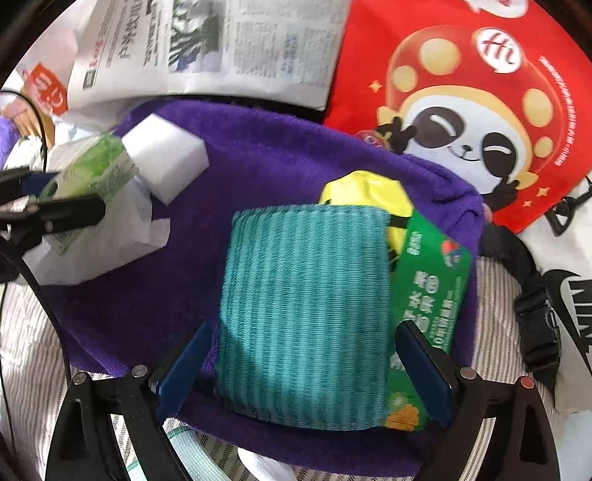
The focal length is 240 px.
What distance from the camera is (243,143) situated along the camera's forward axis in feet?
0.648

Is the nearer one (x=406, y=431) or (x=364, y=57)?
(x=406, y=431)

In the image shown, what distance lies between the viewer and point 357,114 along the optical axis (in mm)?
168

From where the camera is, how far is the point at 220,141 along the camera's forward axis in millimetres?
198

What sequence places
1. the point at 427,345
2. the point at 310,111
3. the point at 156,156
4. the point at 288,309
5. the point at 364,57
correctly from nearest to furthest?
the point at 427,345
the point at 288,309
the point at 364,57
the point at 156,156
the point at 310,111

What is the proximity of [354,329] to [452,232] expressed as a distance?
4.97 inches

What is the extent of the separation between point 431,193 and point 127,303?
244mm

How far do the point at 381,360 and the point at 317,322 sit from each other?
0.034 metres

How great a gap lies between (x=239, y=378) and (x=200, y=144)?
159 millimetres

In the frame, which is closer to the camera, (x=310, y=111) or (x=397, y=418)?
(x=397, y=418)

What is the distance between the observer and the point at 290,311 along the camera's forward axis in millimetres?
107

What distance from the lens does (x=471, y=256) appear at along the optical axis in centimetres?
13.5

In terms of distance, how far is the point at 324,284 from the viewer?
108 mm

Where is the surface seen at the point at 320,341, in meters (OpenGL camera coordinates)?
(0.010, -0.044, -0.098)

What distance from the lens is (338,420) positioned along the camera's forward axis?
0.273 ft

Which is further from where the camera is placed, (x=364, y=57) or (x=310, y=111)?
(x=310, y=111)

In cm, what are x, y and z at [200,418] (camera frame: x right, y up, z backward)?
(-4.5, -8.1, -8.2)

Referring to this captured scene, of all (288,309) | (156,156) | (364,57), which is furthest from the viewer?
(156,156)

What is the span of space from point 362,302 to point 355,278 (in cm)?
1.2

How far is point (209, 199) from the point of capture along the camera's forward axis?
174 mm

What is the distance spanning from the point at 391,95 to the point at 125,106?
0.300 metres

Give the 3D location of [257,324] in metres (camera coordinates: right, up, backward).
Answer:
(-0.019, -0.040, -0.109)

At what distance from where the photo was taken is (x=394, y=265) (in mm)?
126
